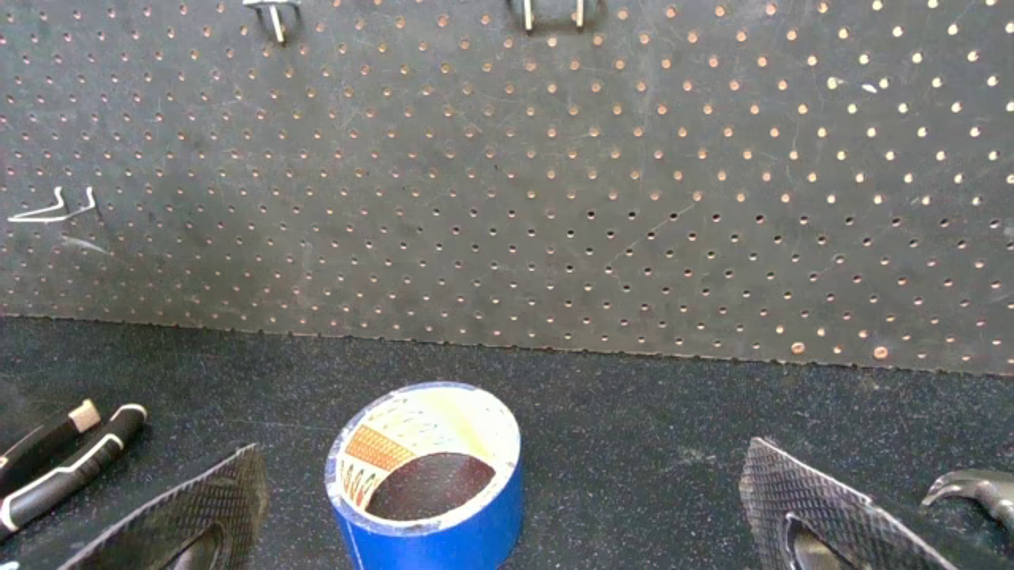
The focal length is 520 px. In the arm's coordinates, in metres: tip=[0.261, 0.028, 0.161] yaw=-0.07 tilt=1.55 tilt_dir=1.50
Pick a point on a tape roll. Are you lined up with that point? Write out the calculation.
Tape roll: at (438, 420)
Going straight down, the gripper lands: below the image
Error right in the image ≈ -0.044 m
Error up in the image ≈ 0.137 m
Image right, in the arm's axes = (cos(yaw), sin(yaw)) = (cos(-0.07), sin(-0.07)) = (0.998, -0.070)
Image up, in the arm's axes = (-sin(yaw), cos(yaw)) = (0.070, 0.998)
Move = error right · image right + error up · image up = -0.044 · (0.998, -0.070) + 0.137 · (0.070, 0.998) = (-0.034, 0.140) m
Goal = tip + move = (0.261, 0.028) + (-0.034, 0.140) = (0.227, 0.168) m
Distance to move = √((-0.034)² + 0.140²) = 0.144 m
Lined up (within 0.02 m)? 0.144 ≥ 0.02, so no
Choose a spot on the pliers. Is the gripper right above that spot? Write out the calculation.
Pliers: at (29, 496)
Going straight down, the gripper lands: below the image
Error right in the image ≈ -0.259 m
Error up in the image ≈ 0.106 m
Image right, in the arm's axes = (cos(yaw), sin(yaw)) = (cos(-0.07), sin(-0.07)) = (0.998, -0.070)
Image up, in the arm's axes = (-sin(yaw), cos(yaw)) = (0.070, 0.998)
Move = error right · image right + error up · image up = -0.259 · (0.998, -0.070) + 0.106 · (0.070, 0.998) = (-0.251, 0.124) m
Goal = tip + move = (0.261, 0.028) + (-0.251, 0.124) = (0.010, 0.152) m
Distance to move = √((-0.251)² + 0.124²) = 0.280 m
Lined up (within 0.02 m)? 0.280 ≥ 0.02, so no
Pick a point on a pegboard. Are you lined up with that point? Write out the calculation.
Pegboard: at (694, 176)
Going straight down, the gripper lands: below the image
Error right in the image ≈ 0.110 m
Error up in the image ≈ 0.237 m
Image right, in the arm's axes = (cos(yaw), sin(yaw)) = (cos(-0.07), sin(-0.07)) = (0.998, -0.070)
Image up, in the arm's axes = (-sin(yaw), cos(yaw)) = (0.070, 0.998)
Move = error right · image right + error up · image up = 0.110 · (0.998, -0.070) + 0.237 · (0.070, 0.998) = (0.126, 0.229) m
Goal = tip + move = (0.261, 0.028) + (0.126, 0.229) = (0.387, 0.257) m
Distance to move = √(0.126² + 0.229²) = 0.261 m
Lined up (within 0.02 m)? 0.261 ≥ 0.02, so no
